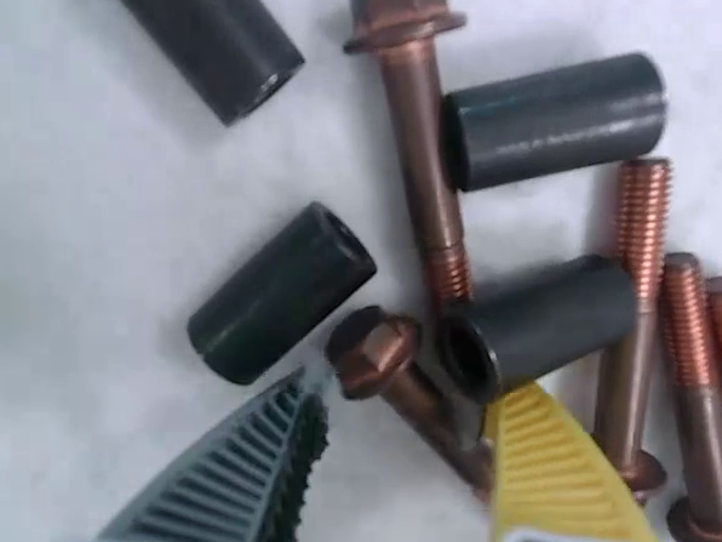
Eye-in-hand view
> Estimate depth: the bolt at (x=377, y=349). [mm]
106 millimeters.
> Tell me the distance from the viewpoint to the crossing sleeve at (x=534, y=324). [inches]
It's roughly 4.0 inches from the lens.
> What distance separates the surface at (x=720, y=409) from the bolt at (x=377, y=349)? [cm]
My estimate is 8.0 centimeters.
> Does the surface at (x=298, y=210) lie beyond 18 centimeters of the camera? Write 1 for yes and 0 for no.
0
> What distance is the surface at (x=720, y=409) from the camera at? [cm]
Approximately 12.2 centimeters.
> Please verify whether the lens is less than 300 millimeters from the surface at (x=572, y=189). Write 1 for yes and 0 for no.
1
